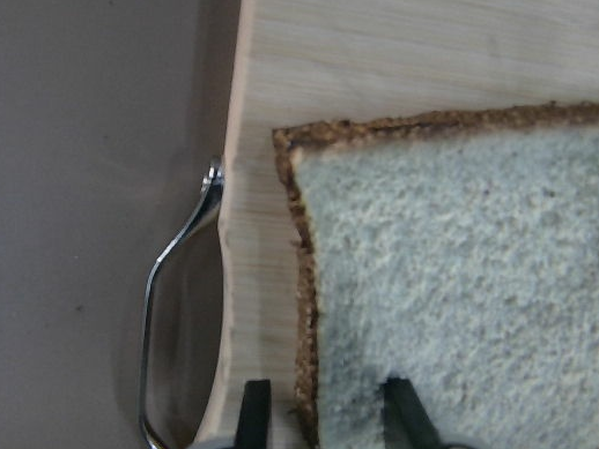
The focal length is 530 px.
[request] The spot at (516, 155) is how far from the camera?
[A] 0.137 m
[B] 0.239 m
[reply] A
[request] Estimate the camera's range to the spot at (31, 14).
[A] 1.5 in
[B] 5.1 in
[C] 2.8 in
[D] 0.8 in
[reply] B
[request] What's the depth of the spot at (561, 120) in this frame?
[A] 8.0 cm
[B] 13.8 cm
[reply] B
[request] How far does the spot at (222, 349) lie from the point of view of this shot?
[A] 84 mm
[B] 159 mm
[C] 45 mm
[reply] B
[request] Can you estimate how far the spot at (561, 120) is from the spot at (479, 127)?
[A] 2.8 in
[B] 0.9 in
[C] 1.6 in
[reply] B
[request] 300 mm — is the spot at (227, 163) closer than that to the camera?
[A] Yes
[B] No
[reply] A
